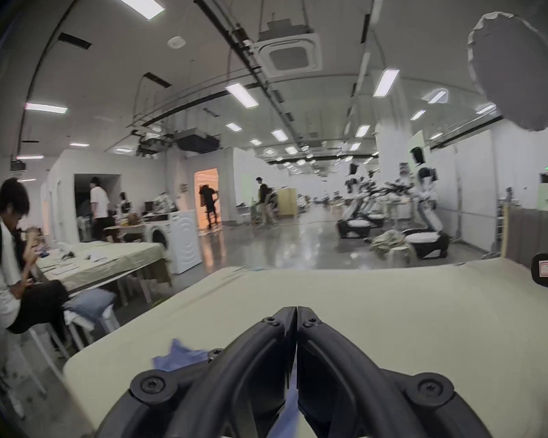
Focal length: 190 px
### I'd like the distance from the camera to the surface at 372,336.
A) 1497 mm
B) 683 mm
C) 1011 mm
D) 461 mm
D) 461 mm

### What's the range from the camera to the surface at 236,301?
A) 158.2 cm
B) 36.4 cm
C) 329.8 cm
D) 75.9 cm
D) 75.9 cm

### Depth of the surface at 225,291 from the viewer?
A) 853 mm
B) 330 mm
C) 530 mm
A) 853 mm

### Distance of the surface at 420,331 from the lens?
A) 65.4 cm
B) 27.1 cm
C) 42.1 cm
C) 42.1 cm

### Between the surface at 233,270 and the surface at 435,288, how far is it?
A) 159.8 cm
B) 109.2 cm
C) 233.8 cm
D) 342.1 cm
B) 109.2 cm

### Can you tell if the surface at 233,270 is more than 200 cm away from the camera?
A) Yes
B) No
B) No

